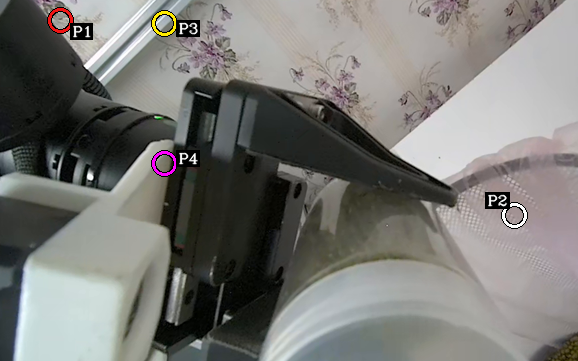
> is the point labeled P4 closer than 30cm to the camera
yes
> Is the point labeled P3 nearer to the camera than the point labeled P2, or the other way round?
The point labeled P2.
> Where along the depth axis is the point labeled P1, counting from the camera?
Somewhere near 61.0cm.
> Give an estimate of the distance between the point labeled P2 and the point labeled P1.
57.6cm or so.
